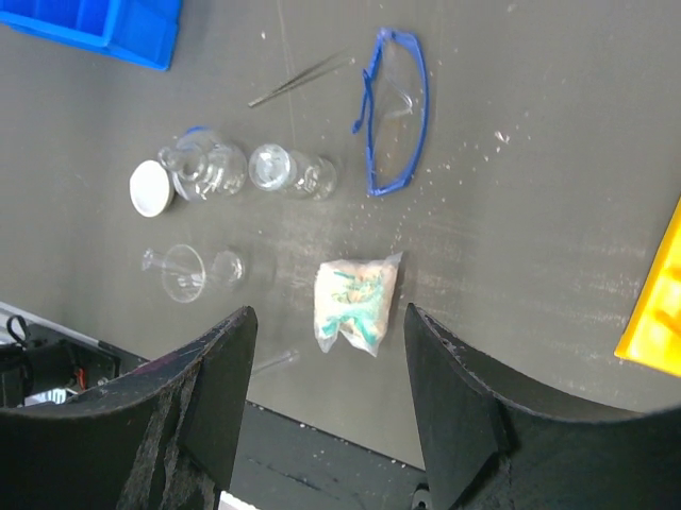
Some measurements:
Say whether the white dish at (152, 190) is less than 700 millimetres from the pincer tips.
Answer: yep
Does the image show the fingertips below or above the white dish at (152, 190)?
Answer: below
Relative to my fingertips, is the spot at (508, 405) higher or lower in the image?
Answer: lower
